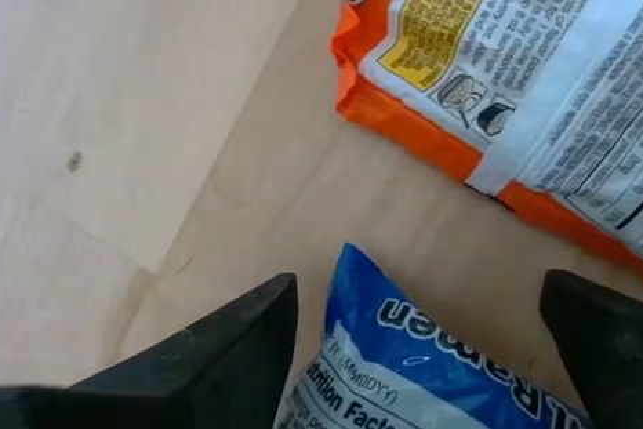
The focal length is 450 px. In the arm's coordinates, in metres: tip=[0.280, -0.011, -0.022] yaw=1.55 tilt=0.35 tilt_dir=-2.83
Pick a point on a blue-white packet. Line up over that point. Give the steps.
Blue-white packet: at (410, 389)
Where the gripper would land: (426, 297)
Error right in the picture: about -0.002 m
Error up in the picture: about -0.010 m
Picture right, in the arm's axes = (cos(yaw), sin(yaw)) = (cos(1.55), sin(1.55)) = (0.021, 1.000)
Picture up, in the arm's axes = (-sin(yaw), cos(yaw)) = (-1.000, 0.021)
Move = error right * picture right + error up * picture up = -0.002 * (0.021, 1.000) + (-0.010) * (-1.000, 0.021) = (0.010, -0.002) m
New position = tip + move = (0.280, -0.011) + (0.010, -0.002) = (0.290, -0.013) m
Distance to move = sqrt(0.010^2 + (-0.002)^2) = 0.010 m
Lined up before the move (within 0.02 m)? 0.010 < 0.02, so yes
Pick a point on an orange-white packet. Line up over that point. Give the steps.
Orange-white packet: at (589, 91)
Where the gripper would land: (426, 297)
Error right in the picture: about 0.030 m
Error up in the picture: about 0.043 m
Picture right, in the arm's axes = (cos(yaw), sin(yaw)) = (cos(1.55), sin(1.55)) = (0.021, 1.000)
Picture up, in the arm's axes = (-sin(yaw), cos(yaw)) = (-1.000, 0.021)
Move = error right * picture right + error up * picture up = 0.030 * (0.021, 1.000) + 0.043 * (-1.000, 0.021) = (-0.042, 0.031) m
New position = tip + move = (0.280, -0.011) + (-0.042, 0.031) = (0.238, 0.020) m
Distance to move = sqrt((-0.042)^2 + 0.031^2) = 0.052 m
Lined up before the move (within 0.02 m)? 0.052 >= 0.02, so no
